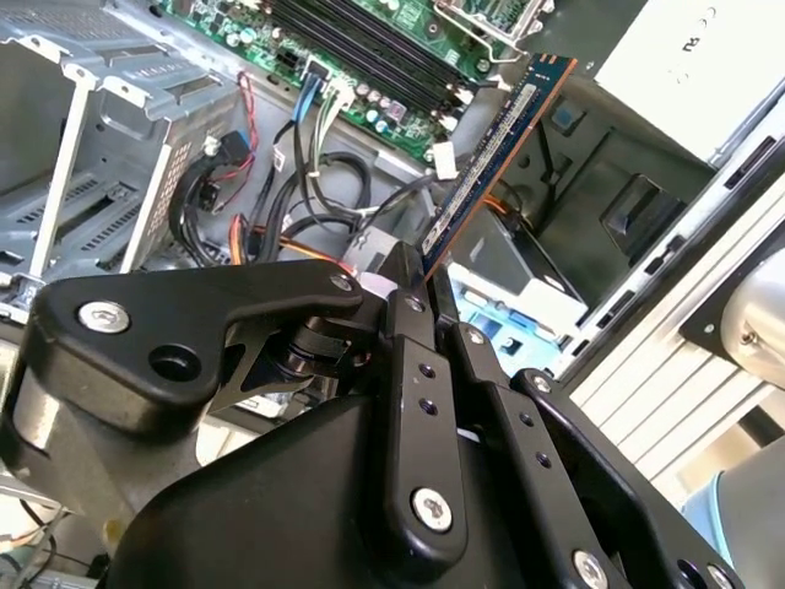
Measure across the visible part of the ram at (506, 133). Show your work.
Real size ≈ 6.9 cm
Edge pixels: (423, 264), (556, 56)
Size in pixels = sqrt((556 - 423)^2 + (264 - 56)^2) = 247 px
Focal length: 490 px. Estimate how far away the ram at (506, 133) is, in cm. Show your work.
Depth = focal length * real size / size in pixels = 490 * 6.9 / 247 = 13.7 cm
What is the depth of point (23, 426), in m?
0.071
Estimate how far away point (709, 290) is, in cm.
45.6
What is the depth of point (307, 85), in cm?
32.1
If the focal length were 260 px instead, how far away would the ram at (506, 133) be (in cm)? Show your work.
Depth = focal length * real size / size in pixels = 260 * 6.9 / 247 = 7.3 cm
